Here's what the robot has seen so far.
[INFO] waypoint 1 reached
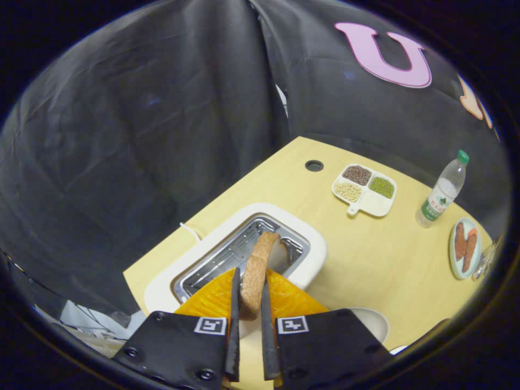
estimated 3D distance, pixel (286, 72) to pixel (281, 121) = 0.250 m
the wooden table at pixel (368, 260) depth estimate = 0.268 m
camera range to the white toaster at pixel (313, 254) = 0.144 m
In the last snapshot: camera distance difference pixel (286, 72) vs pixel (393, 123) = 0.079 m
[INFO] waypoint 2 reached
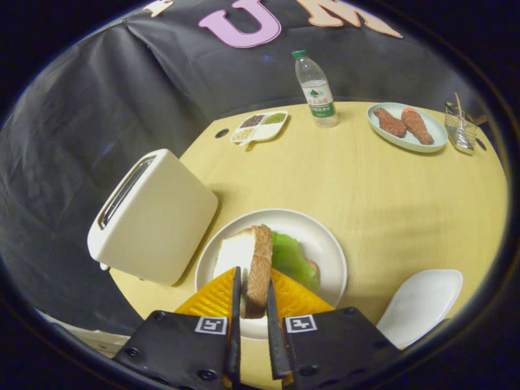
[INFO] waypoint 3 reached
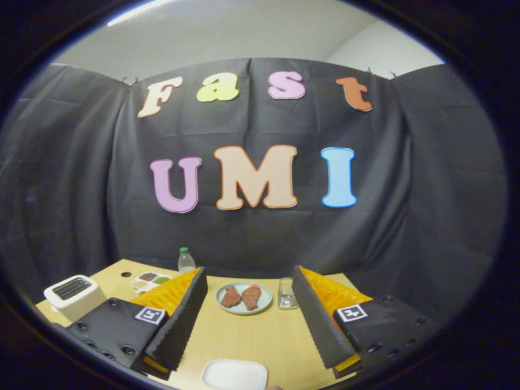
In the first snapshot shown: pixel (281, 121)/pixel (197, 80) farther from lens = pixel (281, 121)
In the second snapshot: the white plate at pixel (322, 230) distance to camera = 0.217 m
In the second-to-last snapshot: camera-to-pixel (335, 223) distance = 0.237 m
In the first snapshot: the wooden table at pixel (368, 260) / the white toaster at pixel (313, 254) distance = 0.215 m
